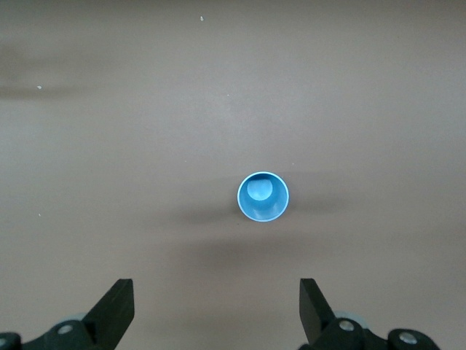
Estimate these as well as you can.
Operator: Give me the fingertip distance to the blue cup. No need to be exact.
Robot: ~15 inches
